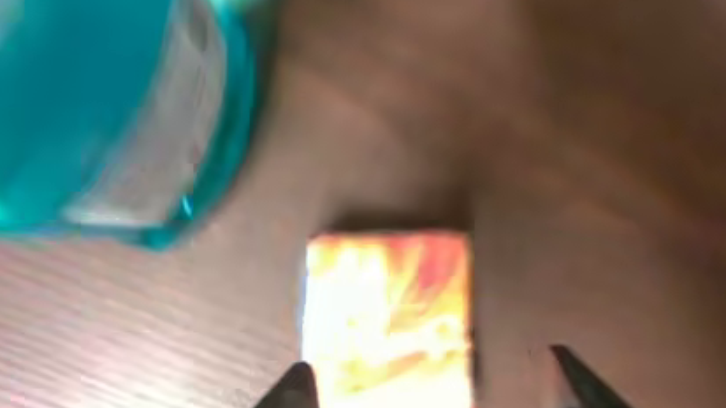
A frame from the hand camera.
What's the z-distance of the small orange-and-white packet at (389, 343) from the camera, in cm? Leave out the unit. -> 18.0
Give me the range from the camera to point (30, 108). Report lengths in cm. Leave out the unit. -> 8.5
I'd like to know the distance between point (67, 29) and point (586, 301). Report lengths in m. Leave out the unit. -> 0.191
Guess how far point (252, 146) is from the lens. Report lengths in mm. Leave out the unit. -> 209
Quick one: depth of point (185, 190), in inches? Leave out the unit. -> 6.5
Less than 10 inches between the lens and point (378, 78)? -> Yes
